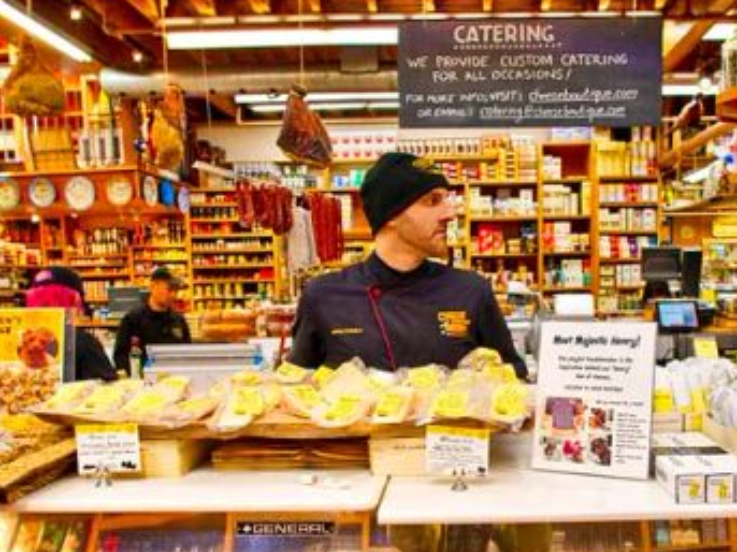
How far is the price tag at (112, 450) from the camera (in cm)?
156.0
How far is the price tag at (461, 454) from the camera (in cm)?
149.6
